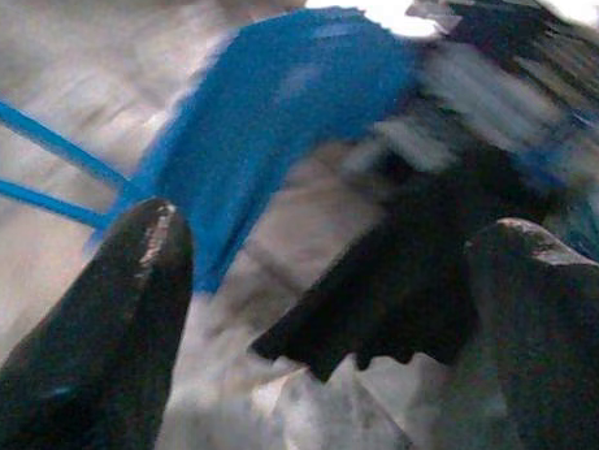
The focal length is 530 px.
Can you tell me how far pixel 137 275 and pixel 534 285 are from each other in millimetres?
58

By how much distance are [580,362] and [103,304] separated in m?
0.062

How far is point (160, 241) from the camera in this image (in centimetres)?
8.2

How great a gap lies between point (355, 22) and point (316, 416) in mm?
801

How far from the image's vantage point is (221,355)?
1.125 m

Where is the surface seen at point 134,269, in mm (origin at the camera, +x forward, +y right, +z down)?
(73, -23, 6)

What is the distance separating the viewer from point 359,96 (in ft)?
2.921

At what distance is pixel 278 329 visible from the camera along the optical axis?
811mm

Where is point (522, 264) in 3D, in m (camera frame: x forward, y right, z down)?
(0.085, 0.036, 0.006)

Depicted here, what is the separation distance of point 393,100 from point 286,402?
25.99 inches

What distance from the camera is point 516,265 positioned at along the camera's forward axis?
0.087 metres

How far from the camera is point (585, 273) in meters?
0.076

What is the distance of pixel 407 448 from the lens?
4.015 feet

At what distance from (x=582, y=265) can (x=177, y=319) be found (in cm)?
6.2

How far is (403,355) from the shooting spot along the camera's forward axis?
37.69 inches

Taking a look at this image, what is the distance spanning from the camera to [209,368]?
108.7 centimetres

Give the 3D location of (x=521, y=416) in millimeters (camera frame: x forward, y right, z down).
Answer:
(81, 34, 29)
